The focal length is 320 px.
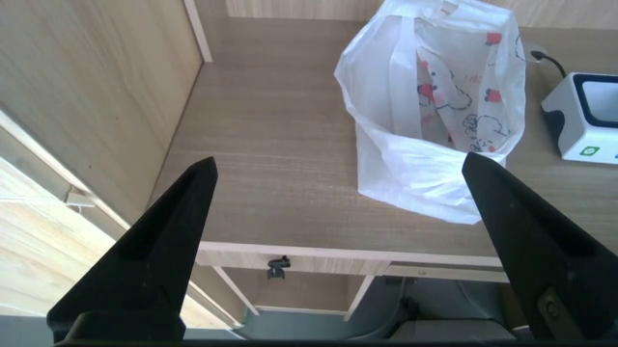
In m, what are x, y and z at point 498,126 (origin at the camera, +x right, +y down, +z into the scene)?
(0.213, -0.062, 0.358)

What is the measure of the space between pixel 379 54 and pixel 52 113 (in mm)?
393

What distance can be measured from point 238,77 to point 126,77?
0.201 m

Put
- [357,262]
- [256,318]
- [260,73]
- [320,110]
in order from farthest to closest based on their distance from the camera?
[256,318], [260,73], [320,110], [357,262]

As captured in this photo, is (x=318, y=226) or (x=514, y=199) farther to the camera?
(x=318, y=226)

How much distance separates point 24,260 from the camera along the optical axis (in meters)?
0.421

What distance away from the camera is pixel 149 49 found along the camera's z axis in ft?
1.228

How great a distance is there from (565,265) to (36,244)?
46.6 cm

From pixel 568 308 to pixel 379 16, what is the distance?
45.0cm

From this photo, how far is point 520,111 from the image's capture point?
35.3 centimetres

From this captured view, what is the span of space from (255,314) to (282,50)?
2.400ft

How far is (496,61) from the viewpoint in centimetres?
41.3

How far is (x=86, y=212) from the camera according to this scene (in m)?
0.299

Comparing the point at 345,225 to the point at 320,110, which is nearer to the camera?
the point at 345,225

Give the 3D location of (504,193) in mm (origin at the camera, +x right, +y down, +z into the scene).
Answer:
(62, 3, 101)

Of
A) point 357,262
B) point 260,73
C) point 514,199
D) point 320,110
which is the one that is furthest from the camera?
point 260,73

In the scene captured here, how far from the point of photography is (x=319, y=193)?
15.53 inches

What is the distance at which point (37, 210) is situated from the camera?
289mm

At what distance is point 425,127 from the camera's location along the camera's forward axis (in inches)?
17.32

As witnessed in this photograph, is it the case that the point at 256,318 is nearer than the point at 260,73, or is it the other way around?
the point at 260,73

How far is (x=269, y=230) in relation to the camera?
369 millimetres

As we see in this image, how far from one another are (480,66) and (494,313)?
0.786 metres

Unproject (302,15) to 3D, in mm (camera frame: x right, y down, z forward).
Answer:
(-8, -306, 592)
